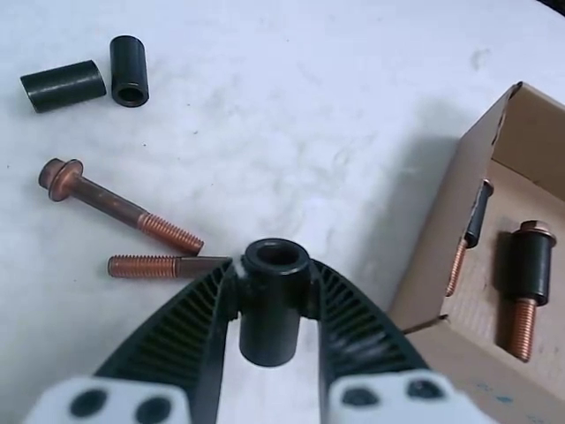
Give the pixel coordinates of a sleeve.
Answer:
(274, 305)

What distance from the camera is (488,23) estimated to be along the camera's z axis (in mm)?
316

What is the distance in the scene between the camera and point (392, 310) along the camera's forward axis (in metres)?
0.187

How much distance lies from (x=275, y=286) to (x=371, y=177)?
0.128m

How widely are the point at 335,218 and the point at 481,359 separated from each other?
3.68 inches

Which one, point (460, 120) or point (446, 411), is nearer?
point (446, 411)

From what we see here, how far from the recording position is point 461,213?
0.584 ft

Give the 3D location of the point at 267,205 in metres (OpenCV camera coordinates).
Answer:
(-0.012, -0.004, 0.203)

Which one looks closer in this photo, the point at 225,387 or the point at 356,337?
the point at 356,337

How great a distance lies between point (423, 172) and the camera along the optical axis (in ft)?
0.769

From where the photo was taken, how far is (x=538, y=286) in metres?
0.192

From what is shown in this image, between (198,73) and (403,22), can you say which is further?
(403,22)

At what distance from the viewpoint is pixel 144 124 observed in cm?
21.1

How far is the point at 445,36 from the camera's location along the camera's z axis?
0.297m

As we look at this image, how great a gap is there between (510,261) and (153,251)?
0.180 m

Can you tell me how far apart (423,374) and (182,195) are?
0.481 ft

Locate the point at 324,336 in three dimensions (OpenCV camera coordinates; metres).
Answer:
(0.008, 0.029, 0.093)

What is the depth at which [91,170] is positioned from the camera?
19.3 cm
